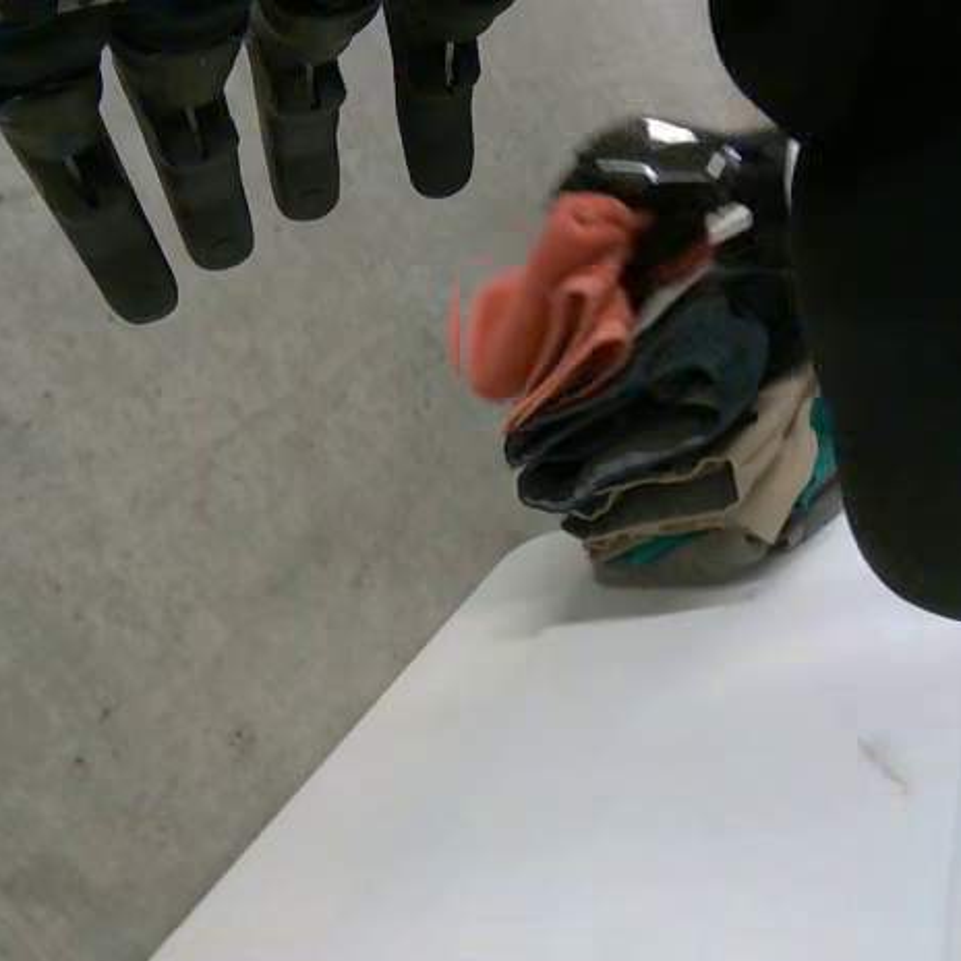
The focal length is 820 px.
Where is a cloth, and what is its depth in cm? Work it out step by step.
Position in the image: (688, 388)
Edge pixels: (552, 510), (752, 321)
Apparent size = √((752 − 552)² + (510 − 321)²) = 275 px
True size ≈ 19.9 cm
Distance = focal length × true size ÷ apparent size = 820 × 19.9 ÷ 275 = 59.3 cm
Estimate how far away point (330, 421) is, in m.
0.870
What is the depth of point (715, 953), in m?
0.355
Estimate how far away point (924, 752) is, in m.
0.390
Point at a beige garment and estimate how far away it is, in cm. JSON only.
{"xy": [761, 512], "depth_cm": 58.4}
